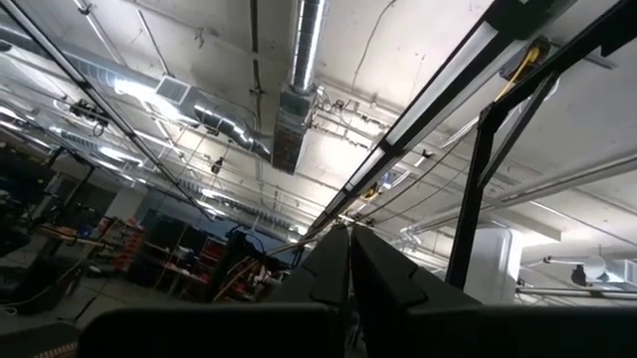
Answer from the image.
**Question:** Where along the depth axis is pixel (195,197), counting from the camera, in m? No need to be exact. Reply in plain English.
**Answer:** The distance from the camera to pixel (195,197) is 5.41m.

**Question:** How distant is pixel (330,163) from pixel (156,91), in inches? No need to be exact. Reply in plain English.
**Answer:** Measured point to point, pixel (156,91) and pixel (330,163) are 83in apart.

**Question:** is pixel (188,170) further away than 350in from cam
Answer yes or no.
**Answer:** no

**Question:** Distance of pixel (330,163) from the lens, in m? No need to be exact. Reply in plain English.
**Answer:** The camera is separated from pixel (330,163) by 3.98m.

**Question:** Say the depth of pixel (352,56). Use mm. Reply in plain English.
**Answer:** From the viewpoint of this photo, pixel (352,56) is 2476mm away.

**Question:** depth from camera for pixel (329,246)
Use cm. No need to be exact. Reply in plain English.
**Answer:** Relative to the camera, pixel (329,246) sits at a depth of 9cm.

